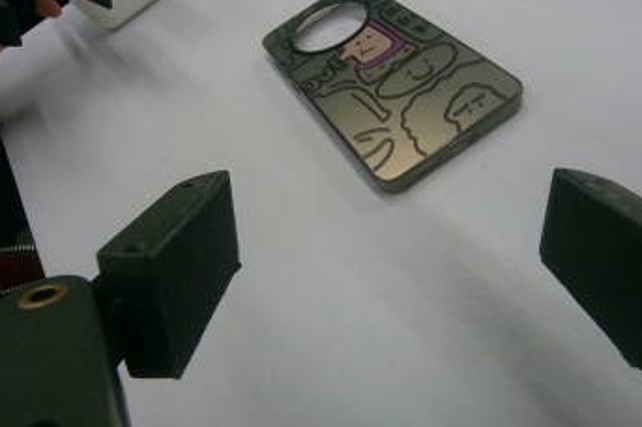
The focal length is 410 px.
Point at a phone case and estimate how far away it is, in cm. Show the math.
Location: (395, 77)
Edges: (330, 125), (443, 30)
Span in the image = sqrt((443 - 330)**2 + (125 - 30)**2) = 148 px
Real span ~ 7.9 cm
Depth = focal length * real span / span in the image = 410 * 7.9 / 148 = 21.9 cm
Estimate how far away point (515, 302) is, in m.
0.135
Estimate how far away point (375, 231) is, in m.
0.170
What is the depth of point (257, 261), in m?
0.182
